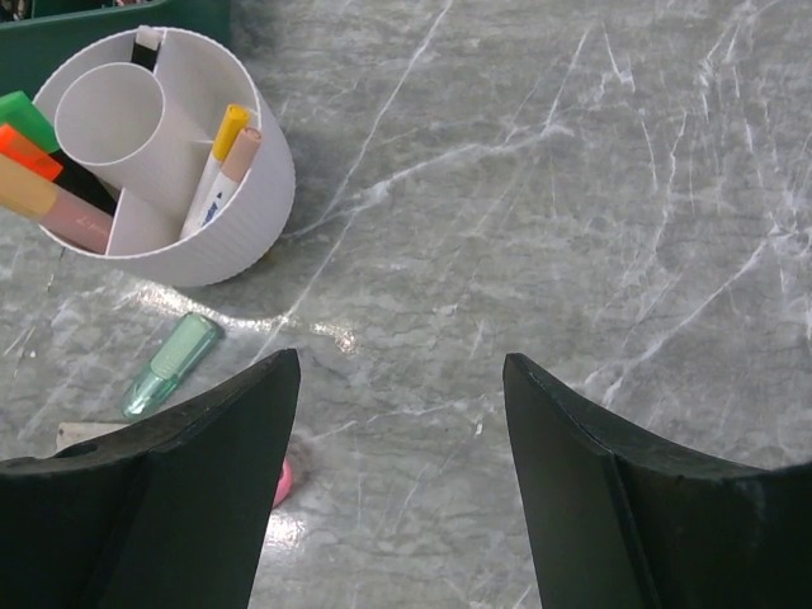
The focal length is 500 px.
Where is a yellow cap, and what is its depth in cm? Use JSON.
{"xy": [235, 119], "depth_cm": 26.1}
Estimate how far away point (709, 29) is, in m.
0.38
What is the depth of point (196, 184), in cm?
30.2
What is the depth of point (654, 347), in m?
0.34
